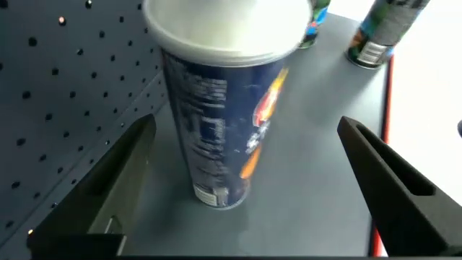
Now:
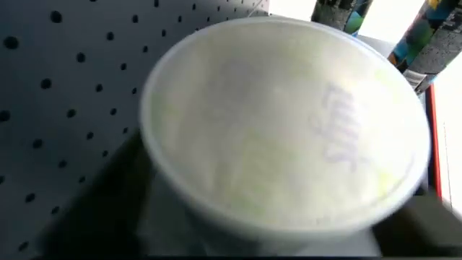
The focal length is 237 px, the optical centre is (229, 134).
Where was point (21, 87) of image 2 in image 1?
[43, 24]
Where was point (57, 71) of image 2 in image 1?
[70, 15]
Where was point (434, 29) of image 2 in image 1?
[389, 4]
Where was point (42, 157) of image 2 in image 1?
[57, 88]
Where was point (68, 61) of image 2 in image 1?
[78, 8]
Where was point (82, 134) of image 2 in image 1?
[88, 75]
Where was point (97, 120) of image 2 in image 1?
[100, 65]
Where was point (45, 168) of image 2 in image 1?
[59, 98]
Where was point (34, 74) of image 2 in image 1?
[53, 15]
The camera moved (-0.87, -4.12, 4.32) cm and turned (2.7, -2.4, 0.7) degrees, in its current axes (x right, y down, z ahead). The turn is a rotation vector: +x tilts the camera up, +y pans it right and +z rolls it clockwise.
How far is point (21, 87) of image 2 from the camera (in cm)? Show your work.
Match in image 1: (43, 24)
Lens distortion: small
With the camera's turn undone = (43, 24) rotated by (-2.7, 2.4, -0.7) degrees = (61, 42)
Disparity in y = 42 - 87 = -45 px
Pixels from centre = 42 - 134 = -92 px
Depth = (focal length * move down - pixels from centre * move ahead) / disparity = (237 * (-4.12) - (-92) * 4.32) / (-45) = (-976.44 - (-397.44)) / (-45) = -579 / (-45) = 12.9 cm
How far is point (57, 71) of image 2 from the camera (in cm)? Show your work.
Match in image 1: (70, 15)
Lens distortion: small
With the camera's turn undone = (70, 15) rotated by (-2.7, 2.4, -0.7) degrees = (86, 33)
Disparity in y = 33 - 71 = -38 px
Pixels from centre = 33 - 134 = -101 px
Depth = (focal length * move down - pixels from centre * move ahead) / disparity = (237 * (-4.12) - (-101) * 4.32) / (-38) = (-976.44 - (-436.32)) / (-38) = -540.12 / (-38) = 14.2 cm
